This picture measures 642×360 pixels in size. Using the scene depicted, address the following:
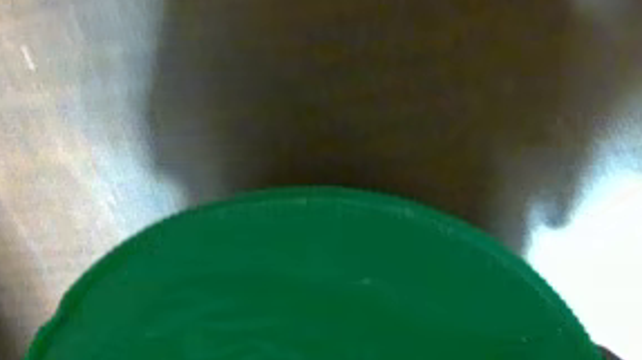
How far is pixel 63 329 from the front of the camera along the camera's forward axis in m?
0.072

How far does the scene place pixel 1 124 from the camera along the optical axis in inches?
4.42

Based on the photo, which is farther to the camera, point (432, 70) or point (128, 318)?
point (432, 70)

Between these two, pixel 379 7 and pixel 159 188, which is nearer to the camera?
pixel 379 7

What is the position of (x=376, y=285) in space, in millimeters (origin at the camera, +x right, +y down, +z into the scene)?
(6, 11, 76)

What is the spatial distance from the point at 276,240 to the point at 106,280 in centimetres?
1.8

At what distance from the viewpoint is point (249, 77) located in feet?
0.327

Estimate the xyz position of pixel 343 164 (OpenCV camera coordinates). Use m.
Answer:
(0.003, -0.002, 0.106)

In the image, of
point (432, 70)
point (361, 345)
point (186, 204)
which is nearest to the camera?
point (361, 345)

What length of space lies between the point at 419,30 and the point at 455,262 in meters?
0.031

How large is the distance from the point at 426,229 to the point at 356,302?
0.012 meters

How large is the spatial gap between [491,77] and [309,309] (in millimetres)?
40

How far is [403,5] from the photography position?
0.296ft

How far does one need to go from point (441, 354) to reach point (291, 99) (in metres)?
0.043

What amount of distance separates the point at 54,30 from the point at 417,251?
0.060 metres

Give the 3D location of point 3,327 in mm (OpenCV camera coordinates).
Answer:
(-63, 29, 142)

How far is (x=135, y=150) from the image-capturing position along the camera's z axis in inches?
4.36

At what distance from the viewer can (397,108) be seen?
99 mm

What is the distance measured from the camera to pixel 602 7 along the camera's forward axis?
86 mm

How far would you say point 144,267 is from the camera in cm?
7.7

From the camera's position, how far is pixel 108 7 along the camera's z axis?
0.097 meters

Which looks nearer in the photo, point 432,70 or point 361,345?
point 361,345

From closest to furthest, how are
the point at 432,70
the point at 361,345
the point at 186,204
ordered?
1. the point at 361,345
2. the point at 432,70
3. the point at 186,204
